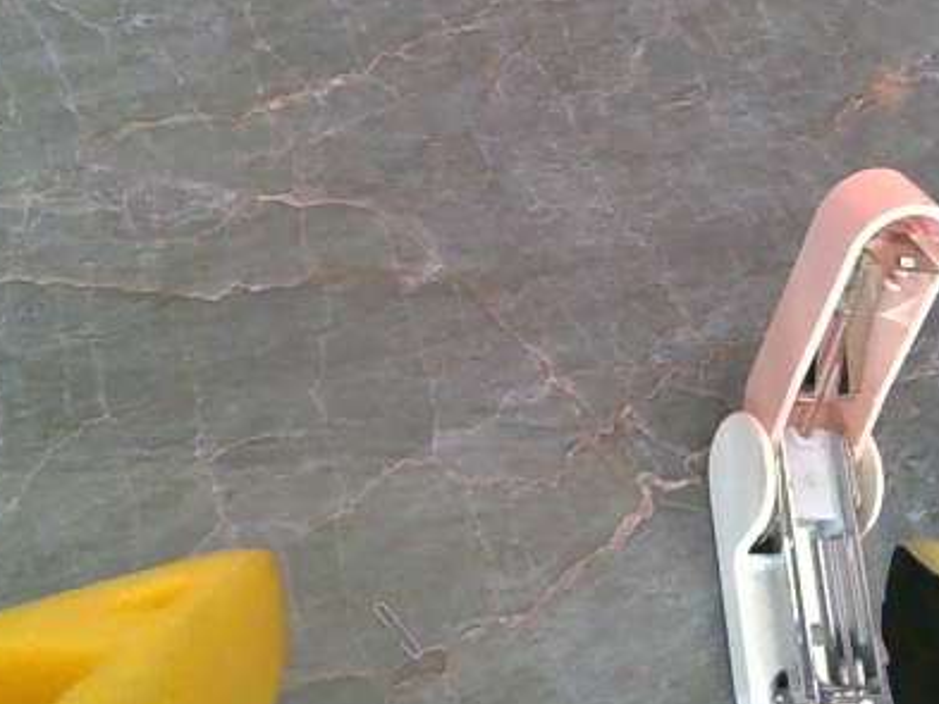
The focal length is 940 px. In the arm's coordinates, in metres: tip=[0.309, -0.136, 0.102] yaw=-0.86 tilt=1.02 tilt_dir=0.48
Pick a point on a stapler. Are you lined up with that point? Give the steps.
Stapler: at (811, 499)
Spot straight below the gripper: (406, 685)
Offset right in the picture: about 0.075 m
Offset up in the picture: about 0.034 m
Picture right, in the arm's axes = (cos(yaw), sin(yaw)) = (cos(-0.86), sin(-0.86)) = (0.652, -0.758)
Picture up, in the arm's axes = (-sin(yaw), cos(yaw)) = (0.758, 0.652)
Move = offset right * picture right + offset up * picture up = 0.075 * (0.652, -0.758) + 0.034 * (0.758, 0.652) = (0.075, -0.035) m
Goal = tip + move = (0.309, -0.136) + (0.075, -0.035) = (0.384, -0.171) m
Distance to move = sqrt(0.075^2 + (-0.035)^2) = 0.083 m
Lined up (within 0.02 m)? 0.083 >= 0.02, so no
